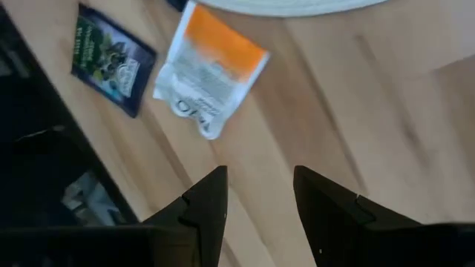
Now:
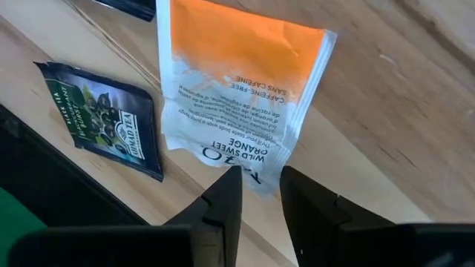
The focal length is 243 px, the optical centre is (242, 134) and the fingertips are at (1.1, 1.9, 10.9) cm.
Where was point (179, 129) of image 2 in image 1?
[169, 83]
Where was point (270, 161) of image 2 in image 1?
[219, 117]
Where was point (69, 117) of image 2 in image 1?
[80, 49]
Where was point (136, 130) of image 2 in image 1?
[134, 74]
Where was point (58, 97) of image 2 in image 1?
[80, 31]
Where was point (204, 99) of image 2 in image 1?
[192, 68]
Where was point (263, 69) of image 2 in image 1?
[231, 60]
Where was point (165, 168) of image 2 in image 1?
[140, 109]
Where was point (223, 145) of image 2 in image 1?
[193, 101]
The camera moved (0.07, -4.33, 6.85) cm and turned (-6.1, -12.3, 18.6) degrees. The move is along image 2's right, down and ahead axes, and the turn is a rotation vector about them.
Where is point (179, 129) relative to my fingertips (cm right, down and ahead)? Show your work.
In image 1: (169, 83)
Lens distortion: small
Without the rotation = (169, 83) rotated by (6.1, 12.3, -18.6) degrees = (205, 76)
Parallax in y = 76 - 129 = -53 px
Pixels from centre = 76 - 134 = -58 px
Depth = (focal length × move down - pixels from centre × move ahead) / parallax = (243 × (-4.33) - (-58) × 6.85) / (-53) = (-1052.19 - (-397.3)) / (-53) = -654.89 / (-53) = 12.4 cm
Right of the camera = (x - centre x) × depth / focal length = (179 - 242) × 12.4 / 243 = -3.2 cm
Down from the camera = (y - centre y) × depth / focal length = (129 - 134) × 12.4 / 243 = -0.3 cm
Offset = (right, down, depth) - fingertips = (-3.2, -0.3, 12.4) - (1.1, 1.9, 10.9) = (-4.3, -2.2, 1.5) cm
Is that point where the fingertips would close? no
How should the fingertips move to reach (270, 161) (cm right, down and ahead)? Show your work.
In image 1: (219, 117)
Lens distortion: small
Without the rotation = (219, 117) rotated by (6.1, 12.3, -18.6) degrees = (262, 91)
Parallax in y = 91 - 161 = -70 px
Pixels from centre = 91 - 134 = -43 px
Depth = (focal length × move down - pixels from centre × move ahead) / parallax = (243 × (-4.33) - (-43) × 6.85) / (-70) = (-1052.19 - (-294.55)) / (-70) = -757.64 / (-70) = 10.8 cm
Right of the camera = (x - centre x) × depth / focal length = (270 - 242) × 10.8 / 243 = 1.2 cm
Down from the camera = (y - centre y) × depth / focal length = (161 - 134) × 10.8 / 243 = 1.2 cm
Offset = (right, down, depth) - fingertips = (1.2, 1.2, 10.8) - (1.1, 1.9, 10.9) = (0.1, -0.7, -0.1) cm
Is that point where the fingertips would close? yes
